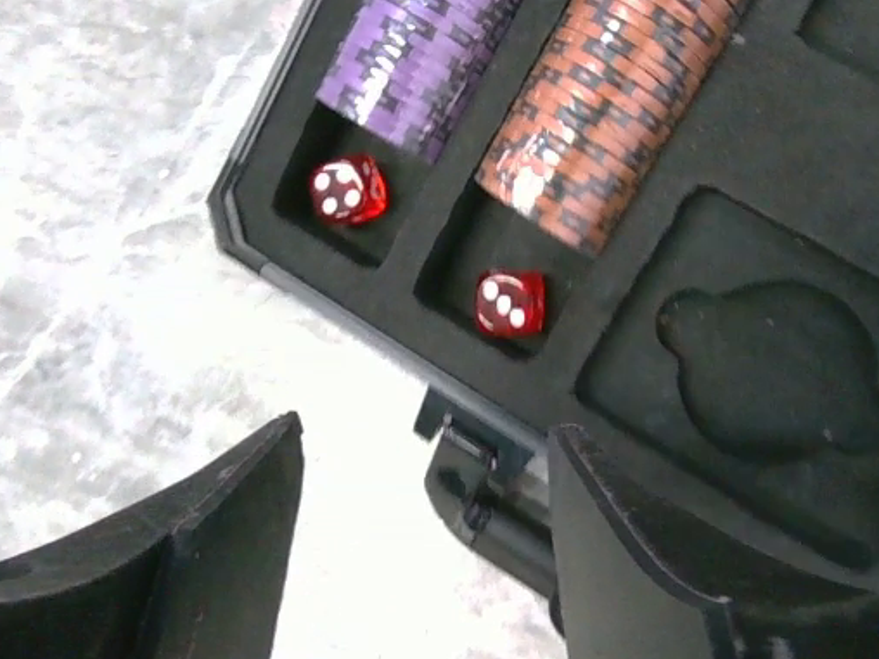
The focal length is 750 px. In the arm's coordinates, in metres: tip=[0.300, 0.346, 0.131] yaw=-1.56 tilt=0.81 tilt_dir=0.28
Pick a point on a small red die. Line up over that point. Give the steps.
Small red die: pixel (511, 289)
Where the gripper would land: (494, 386)
Error right in the image ≈ 0.003 m
Error up in the image ≈ 0.027 m
Image right, in the arm's axes = (cos(yaw), sin(yaw)) = (cos(-1.56), sin(-1.56)) = (0.011, -1.000)
Image up, in the arm's axes = (-sin(yaw), cos(yaw)) = (1.000, 0.011)
Move = error right * image right + error up * image up = 0.003 * (0.011, -1.000) + 0.027 * (1.000, 0.011) = (0.027, -0.003) m
New position = tip + move = (0.300, 0.346) + (0.027, -0.003) = (0.327, 0.343) m
Distance to move = sqrt(0.027^2 + (-0.003)^2) = 0.027 m
Lined up before moving (within 0.02 m)? 0.027 >= 0.02, so no
